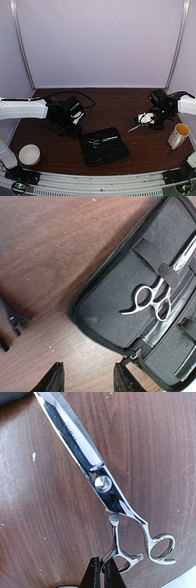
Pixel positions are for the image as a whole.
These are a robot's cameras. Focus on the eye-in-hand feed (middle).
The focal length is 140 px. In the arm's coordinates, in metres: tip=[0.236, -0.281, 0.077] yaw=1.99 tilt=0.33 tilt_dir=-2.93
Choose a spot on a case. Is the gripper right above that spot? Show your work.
Case: pixel (116, 298)
Where the gripper would land: (85, 337)
Gap right in the picture ≈ 0.032 m
Gap up in the picture ≈ 0.048 m
Picture right, in the arm's axes = (cos(yaw), sin(yaw)) = (cos(1.99), sin(1.99)) = (-0.407, 0.913)
Picture up, in the arm's axes = (-sin(yaw), cos(yaw)) = (-0.913, -0.407)
Move = gap right × picture right + gap up × picture up = 0.032 × (-0.407, 0.913) + 0.048 × (-0.913, -0.407) = (-0.057, 0.010) m
Goal = tip + move = (0.236, -0.281) + (-0.057, 0.010) = (0.179, -0.271) m
Distance to move = √((-0.057)² + 0.010²) = 0.058 m
Lined up (within 0.02 m)? 0.058 ≥ 0.02, so no
